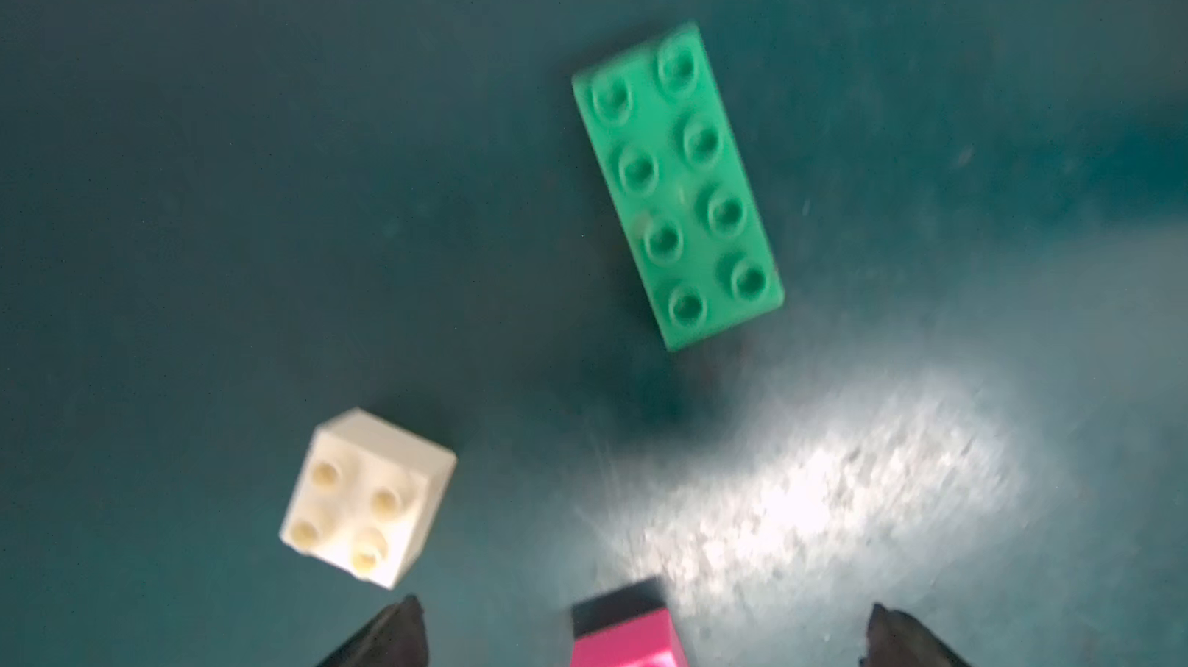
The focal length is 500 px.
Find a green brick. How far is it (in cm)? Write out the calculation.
Pixel: (650, 103)
Opposite edges: (617, 211), (742, 165)
Size in the image = sqrt((742 - 617)^2 + (211 - 165)^2) = 133 px
Real size: about 3.1 cm
Distance = focal length * real size / size in the image = 500 * 3.1 / 133 = 11.7 cm
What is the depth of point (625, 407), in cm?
14.3
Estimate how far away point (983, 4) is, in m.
0.126
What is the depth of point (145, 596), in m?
0.153
